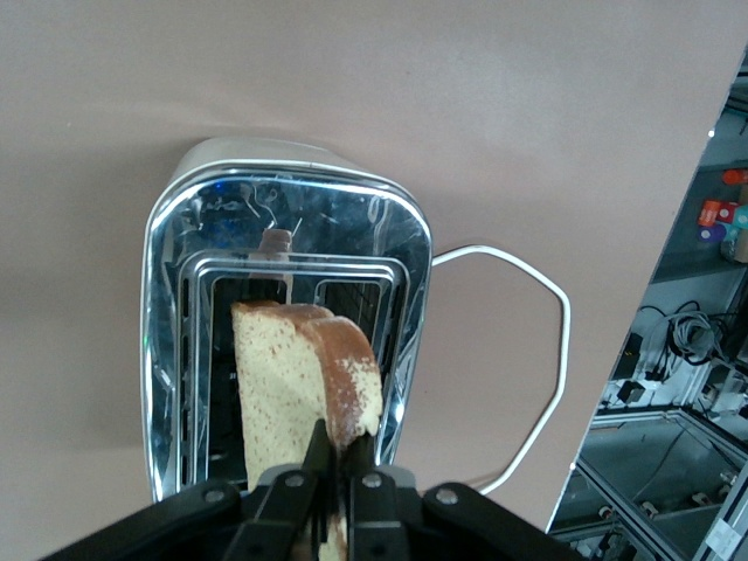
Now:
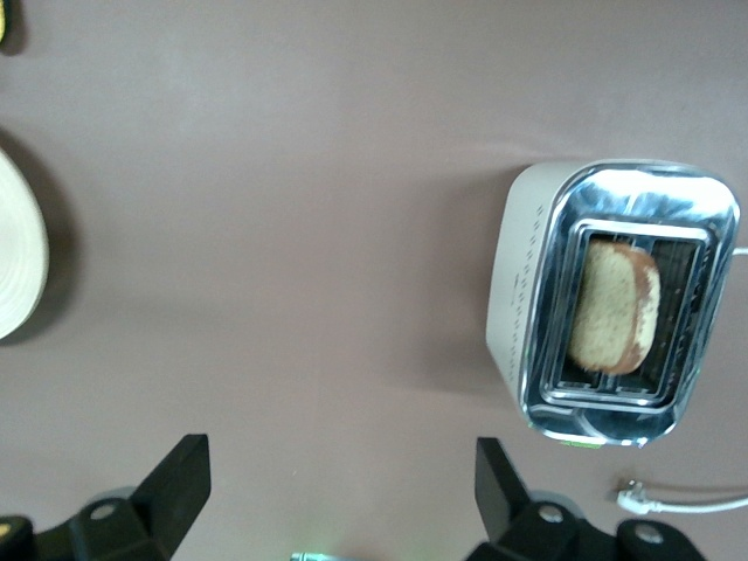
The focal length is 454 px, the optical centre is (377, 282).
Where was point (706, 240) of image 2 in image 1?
[393, 279]
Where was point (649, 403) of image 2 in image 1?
hidden
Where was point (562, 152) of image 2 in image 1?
[255, 122]
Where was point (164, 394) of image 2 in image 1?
out of view
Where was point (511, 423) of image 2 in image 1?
hidden
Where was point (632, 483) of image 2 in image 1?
hidden
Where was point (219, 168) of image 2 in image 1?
out of view
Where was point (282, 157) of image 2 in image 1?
out of view
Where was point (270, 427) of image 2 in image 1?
out of view
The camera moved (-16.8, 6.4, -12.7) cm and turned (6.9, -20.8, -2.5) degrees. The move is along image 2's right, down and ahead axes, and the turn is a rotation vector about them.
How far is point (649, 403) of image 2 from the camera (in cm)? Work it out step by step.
Match in image 1: hidden, so can't triangulate
Depth by eye ≈ 39.9 cm
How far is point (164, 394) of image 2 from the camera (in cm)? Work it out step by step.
Match in image 1: out of view, so can't triangulate
Depth by eye ≈ 61.5 cm
